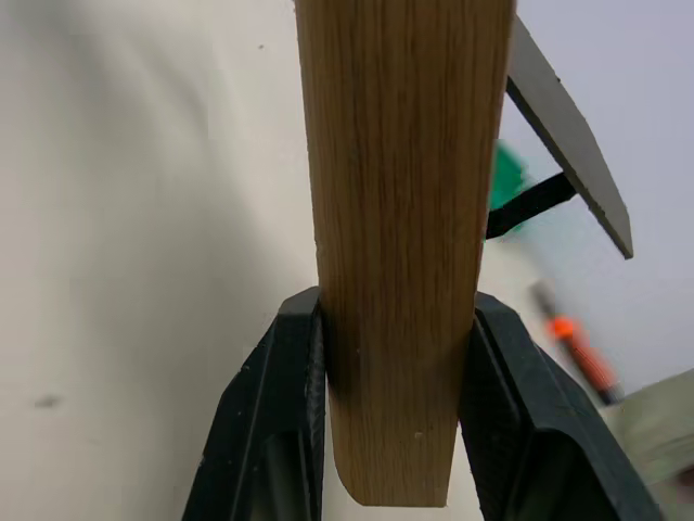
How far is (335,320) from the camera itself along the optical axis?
0.079 m

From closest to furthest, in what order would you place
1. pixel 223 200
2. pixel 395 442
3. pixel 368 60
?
pixel 368 60
pixel 395 442
pixel 223 200

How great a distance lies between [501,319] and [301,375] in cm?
3.7

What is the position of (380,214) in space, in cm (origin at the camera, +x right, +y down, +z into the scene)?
(0.6, -0.7, 6.8)

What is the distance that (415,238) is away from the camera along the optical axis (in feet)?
0.226

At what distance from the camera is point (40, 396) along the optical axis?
104mm

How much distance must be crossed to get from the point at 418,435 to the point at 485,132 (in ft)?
0.205

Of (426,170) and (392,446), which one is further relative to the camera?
(392,446)

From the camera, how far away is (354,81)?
0.203ft

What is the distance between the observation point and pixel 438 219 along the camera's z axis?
0.222 feet

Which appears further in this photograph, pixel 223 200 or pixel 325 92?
pixel 223 200

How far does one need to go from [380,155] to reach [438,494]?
0.084 m

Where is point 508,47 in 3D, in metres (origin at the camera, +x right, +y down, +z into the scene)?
(0.024, -0.030, 0.061)

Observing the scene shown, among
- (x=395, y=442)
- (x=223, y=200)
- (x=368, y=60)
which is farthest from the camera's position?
(x=223, y=200)

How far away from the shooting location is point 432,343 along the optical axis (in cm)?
7.7

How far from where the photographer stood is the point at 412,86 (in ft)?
0.201

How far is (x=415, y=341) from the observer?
7.7cm

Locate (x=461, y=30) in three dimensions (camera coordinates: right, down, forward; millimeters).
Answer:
(17, -32, 58)

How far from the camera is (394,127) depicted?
6.3cm

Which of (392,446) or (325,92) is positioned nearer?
(325,92)

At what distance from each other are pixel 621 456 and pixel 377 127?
56 millimetres

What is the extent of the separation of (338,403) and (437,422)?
21 millimetres

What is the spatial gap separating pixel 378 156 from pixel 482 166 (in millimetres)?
16
